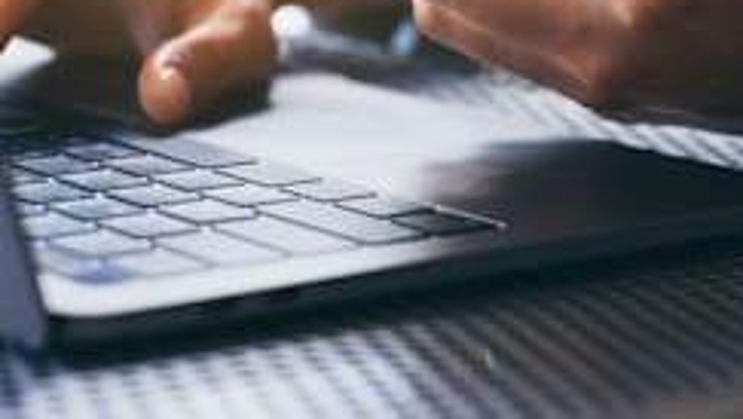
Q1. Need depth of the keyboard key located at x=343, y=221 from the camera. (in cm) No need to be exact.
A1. 64

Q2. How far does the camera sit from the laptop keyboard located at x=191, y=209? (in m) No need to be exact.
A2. 0.64

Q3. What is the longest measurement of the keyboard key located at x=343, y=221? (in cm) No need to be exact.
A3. 3

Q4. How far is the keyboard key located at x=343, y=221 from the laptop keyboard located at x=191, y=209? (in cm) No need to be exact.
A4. 3

